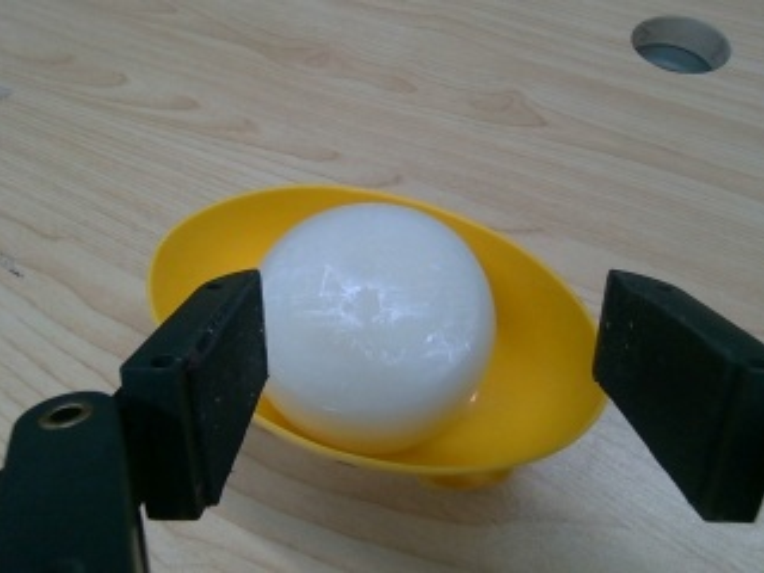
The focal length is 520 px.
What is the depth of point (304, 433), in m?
0.129
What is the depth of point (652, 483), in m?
0.163
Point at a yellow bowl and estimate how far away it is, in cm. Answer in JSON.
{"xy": [535, 409], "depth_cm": 13.8}
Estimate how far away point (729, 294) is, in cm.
19.6
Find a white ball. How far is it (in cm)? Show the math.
Location: (376, 292)
Edges: (372, 203), (386, 451)
Apparent size = √((386 − 372)² + (451 − 203)²) = 248 px
Actual size ≈ 6.5 cm
Distance from the camera = focal length × actual size ÷ apparent size = 520 × 6.5 ÷ 248 = 13.6 cm
